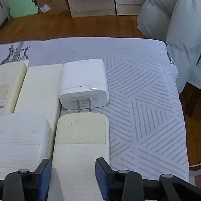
Query: Would the white plug charger at column 84, row 85 go between two walls 10 centimeters apart?
Result: Yes
Query: ok so the white plug charger at column 84, row 85 and the grey puffer jacket at column 199, row 12, which one is further away from the camera in this shot
Answer in a sentence.
Result: Out of the white plug charger at column 84, row 85 and the grey puffer jacket at column 199, row 12, the one further from the camera is the grey puffer jacket.
Query: Could you check which is nearer to the camera, the grey patterned cloth at column 145, row 104 or the cream power bank at column 81, row 139? Answer in a sentence.
Result: Of the two, the grey patterned cloth at column 145, row 104 and the cream power bank at column 81, row 139, the one nearest the camera is the cream power bank.
Query: What depth would a depth sensor at the camera report for the white power bank at column 21, row 141? Answer in a sentence.
Result: The picture puts the white power bank at column 21, row 141 at a depth of 18.1 centimeters.
